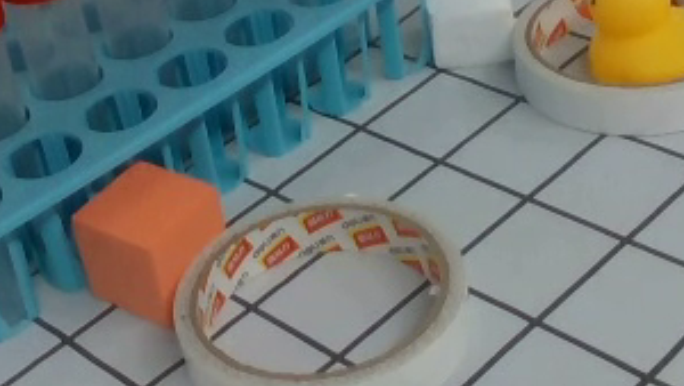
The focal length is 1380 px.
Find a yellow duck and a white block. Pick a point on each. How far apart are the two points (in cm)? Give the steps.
Yellow duck: at (648, 39), depth ~ 50.6 cm
White block: at (470, 10), depth ~ 54.3 cm
Gap in the image plane ~ 6.1 cm
Depth gap = 54.3 - 50.6 = 3.7 cm
Straight-line distance = sqrt(gap in the image plane**2 + depth gap**2) = sqrt(6.1**2 + 3.7**2) = 7.1 cm
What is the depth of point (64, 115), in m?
0.476
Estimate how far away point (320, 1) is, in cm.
54.0
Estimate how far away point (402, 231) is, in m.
0.459
